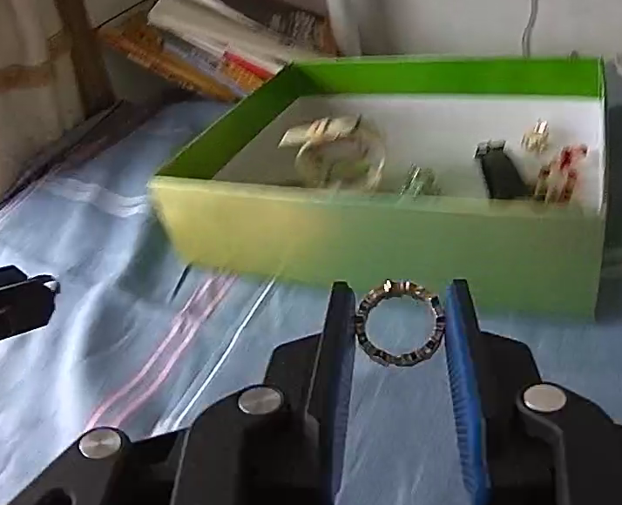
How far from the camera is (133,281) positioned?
37.9cm

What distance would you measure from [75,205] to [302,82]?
25.9 centimetres

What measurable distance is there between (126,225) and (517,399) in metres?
0.416

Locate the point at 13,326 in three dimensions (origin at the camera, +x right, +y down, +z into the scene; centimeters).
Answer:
(-11.4, 3.2, 18.1)

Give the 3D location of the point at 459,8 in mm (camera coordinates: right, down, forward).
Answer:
(174, -291, 576)

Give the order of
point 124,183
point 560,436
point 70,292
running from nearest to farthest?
point 560,436 < point 70,292 < point 124,183

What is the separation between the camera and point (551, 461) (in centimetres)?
6.9

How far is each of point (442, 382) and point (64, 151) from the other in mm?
537

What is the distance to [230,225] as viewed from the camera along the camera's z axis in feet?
1.071

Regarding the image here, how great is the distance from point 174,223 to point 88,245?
133 millimetres

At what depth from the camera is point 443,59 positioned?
0.402m

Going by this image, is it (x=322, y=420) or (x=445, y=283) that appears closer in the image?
(x=322, y=420)

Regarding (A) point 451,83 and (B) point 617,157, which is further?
(A) point 451,83

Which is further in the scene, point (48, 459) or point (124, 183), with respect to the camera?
point (124, 183)

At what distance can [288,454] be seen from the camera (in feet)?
0.254

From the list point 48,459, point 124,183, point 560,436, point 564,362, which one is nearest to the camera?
point 560,436

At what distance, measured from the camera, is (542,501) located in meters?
0.067

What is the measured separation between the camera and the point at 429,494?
0.695ft

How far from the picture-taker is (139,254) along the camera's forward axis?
1.319ft

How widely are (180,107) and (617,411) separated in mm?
576

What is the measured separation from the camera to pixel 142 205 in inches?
18.25

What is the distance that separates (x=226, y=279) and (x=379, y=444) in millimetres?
168

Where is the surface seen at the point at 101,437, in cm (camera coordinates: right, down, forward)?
(-3.3, 2.9, 7.5)
